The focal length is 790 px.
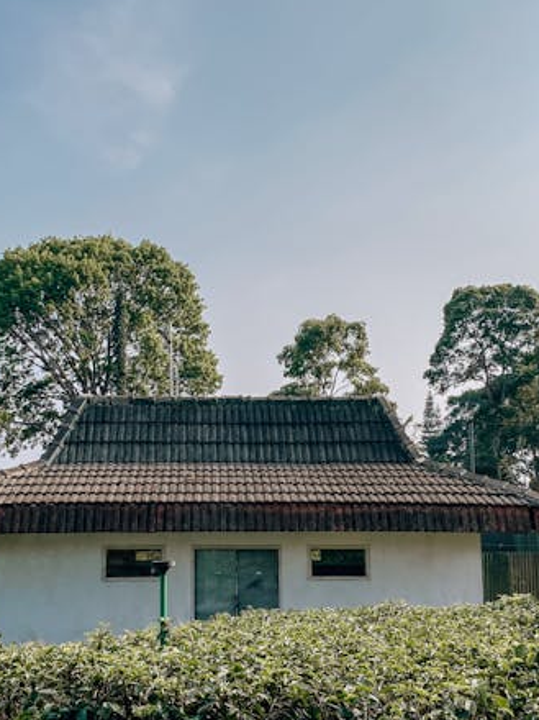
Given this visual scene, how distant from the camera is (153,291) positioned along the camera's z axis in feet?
108

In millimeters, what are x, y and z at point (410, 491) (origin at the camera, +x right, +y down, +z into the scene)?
(2092, 1955, 11719)

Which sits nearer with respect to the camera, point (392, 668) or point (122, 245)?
point (392, 668)

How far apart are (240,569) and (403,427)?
4.51 metres

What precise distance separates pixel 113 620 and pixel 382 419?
6.21 metres

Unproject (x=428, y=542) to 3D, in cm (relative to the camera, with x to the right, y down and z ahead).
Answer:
(238, 273, 1175)

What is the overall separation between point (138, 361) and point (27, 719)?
28.4 meters

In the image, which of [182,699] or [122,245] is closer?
[182,699]

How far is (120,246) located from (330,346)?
9.71 m

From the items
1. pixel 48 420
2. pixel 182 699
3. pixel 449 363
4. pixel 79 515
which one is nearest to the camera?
pixel 182 699

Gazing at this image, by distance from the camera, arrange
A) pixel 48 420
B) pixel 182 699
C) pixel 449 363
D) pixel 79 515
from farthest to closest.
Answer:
pixel 449 363
pixel 48 420
pixel 79 515
pixel 182 699

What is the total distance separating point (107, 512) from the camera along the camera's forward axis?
10.9m

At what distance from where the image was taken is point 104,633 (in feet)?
16.6

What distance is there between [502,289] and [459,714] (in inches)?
1414

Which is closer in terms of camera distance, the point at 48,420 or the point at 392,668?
the point at 392,668

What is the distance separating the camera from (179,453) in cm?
1346

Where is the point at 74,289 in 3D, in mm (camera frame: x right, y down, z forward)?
(-7651, -2745, 30916)

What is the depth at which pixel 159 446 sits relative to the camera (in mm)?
13608

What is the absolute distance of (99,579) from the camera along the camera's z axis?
11266mm

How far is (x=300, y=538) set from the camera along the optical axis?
1164 cm

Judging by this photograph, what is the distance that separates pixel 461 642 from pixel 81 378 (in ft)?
91.9

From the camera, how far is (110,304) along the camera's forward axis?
1268 inches

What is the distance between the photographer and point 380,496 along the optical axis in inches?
452
